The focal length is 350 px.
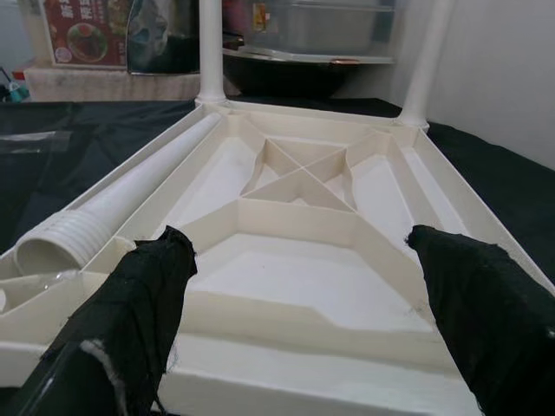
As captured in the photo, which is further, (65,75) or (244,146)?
(65,75)

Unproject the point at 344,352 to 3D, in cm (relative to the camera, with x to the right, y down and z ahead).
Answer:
(3.2, 7.3, 18.0)

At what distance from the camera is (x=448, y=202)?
329 millimetres

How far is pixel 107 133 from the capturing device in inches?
19.57

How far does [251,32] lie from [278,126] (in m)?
0.438

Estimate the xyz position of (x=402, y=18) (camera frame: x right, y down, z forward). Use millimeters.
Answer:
(247, -391, 720)

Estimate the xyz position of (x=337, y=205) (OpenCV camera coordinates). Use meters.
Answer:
(0.046, -0.003, 0.290)

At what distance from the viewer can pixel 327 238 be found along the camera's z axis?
0.272 metres

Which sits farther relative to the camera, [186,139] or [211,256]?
[186,139]

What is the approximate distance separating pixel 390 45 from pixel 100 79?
0.707 metres

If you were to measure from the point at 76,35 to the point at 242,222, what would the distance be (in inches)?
34.40

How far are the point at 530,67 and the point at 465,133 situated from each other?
135 mm

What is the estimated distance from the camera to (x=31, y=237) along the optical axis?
0.197 metres

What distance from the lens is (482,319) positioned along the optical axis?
0.239 feet

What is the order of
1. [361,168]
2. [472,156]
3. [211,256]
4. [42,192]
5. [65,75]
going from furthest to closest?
[65,75]
[472,156]
[361,168]
[42,192]
[211,256]

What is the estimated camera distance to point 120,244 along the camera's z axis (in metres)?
0.219

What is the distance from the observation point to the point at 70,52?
871 millimetres

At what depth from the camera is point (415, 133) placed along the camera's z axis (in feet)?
1.617

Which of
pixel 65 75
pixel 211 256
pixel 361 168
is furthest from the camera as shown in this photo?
pixel 65 75

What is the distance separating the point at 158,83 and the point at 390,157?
0.726 m

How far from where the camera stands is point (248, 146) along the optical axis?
450 millimetres

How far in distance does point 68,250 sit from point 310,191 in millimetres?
194

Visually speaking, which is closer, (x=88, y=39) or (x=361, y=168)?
(x=361, y=168)
